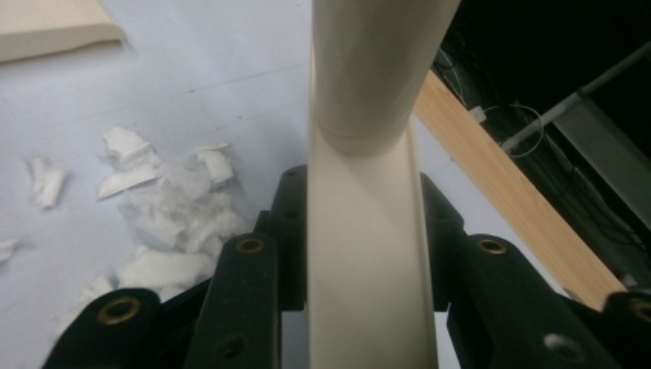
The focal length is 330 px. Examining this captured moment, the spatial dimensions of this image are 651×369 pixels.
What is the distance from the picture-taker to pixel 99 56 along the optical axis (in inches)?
7.40

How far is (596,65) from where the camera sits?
1139 mm

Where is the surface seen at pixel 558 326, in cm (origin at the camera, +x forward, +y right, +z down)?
(5.1, 3.6, 2.2)

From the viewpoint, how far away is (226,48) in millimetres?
229

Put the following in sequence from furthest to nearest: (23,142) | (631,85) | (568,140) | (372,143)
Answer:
(568,140) → (631,85) → (23,142) → (372,143)

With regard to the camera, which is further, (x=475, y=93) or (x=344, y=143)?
(x=475, y=93)

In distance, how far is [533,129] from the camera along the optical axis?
4.298 feet

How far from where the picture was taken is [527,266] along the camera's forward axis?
0.213 ft

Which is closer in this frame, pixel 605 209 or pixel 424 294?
pixel 424 294

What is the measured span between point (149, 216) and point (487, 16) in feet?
5.803

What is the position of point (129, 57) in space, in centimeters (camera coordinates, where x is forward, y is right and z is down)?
(19.6, -11.5, -7.5)

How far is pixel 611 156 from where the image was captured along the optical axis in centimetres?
120.6

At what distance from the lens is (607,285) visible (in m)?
0.287

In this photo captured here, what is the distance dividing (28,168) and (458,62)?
5.934ft

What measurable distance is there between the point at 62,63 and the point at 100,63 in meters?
0.017

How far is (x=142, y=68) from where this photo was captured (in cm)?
19.5

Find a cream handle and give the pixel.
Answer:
(366, 116)

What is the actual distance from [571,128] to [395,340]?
1.529m
